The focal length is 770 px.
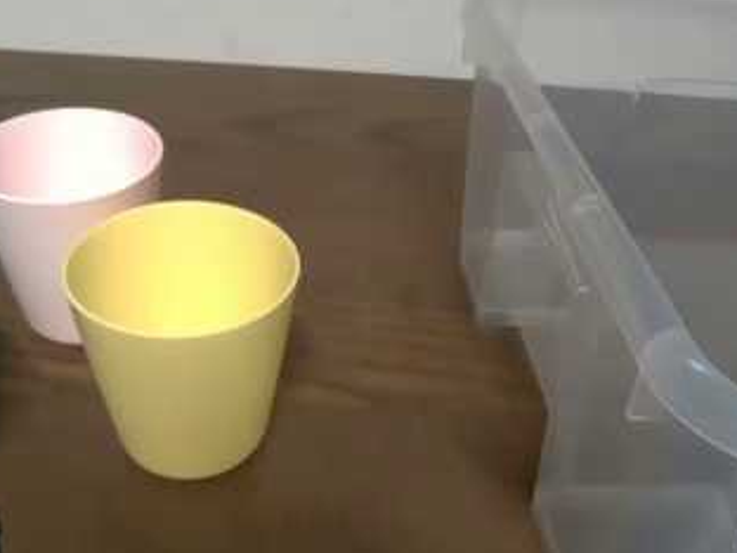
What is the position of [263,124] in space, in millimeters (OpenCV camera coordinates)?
(-72, -104, 523)

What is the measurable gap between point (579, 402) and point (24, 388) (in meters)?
0.224

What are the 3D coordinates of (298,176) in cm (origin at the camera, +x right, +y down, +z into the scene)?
(-4.3, -6.2, 47.2)

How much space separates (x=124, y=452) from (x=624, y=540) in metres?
0.184

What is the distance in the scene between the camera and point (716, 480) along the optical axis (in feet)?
0.593

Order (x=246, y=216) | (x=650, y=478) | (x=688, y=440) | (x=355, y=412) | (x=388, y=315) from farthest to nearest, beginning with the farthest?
(x=388, y=315) > (x=355, y=412) > (x=246, y=216) > (x=650, y=478) > (x=688, y=440)

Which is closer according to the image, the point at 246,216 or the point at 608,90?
the point at 246,216

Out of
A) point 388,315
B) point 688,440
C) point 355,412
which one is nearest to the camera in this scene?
point 688,440

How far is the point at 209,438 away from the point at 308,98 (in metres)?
0.342

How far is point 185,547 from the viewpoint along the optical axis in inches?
10.48

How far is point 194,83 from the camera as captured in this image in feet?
1.856

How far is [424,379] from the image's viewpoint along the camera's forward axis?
0.342 m

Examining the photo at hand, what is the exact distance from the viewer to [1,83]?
540 millimetres

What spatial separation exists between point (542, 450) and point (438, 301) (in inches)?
3.96

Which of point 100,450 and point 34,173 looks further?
point 34,173

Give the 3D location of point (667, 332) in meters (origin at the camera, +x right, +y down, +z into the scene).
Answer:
(0.066, 0.012, 0.170)

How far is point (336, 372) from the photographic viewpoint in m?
0.342

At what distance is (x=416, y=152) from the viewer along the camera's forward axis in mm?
509

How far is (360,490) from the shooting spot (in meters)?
0.291

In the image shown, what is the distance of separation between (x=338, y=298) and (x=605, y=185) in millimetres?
159

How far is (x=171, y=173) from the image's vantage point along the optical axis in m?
0.463

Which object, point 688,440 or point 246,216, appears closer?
point 688,440

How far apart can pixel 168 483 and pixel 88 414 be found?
0.050 metres
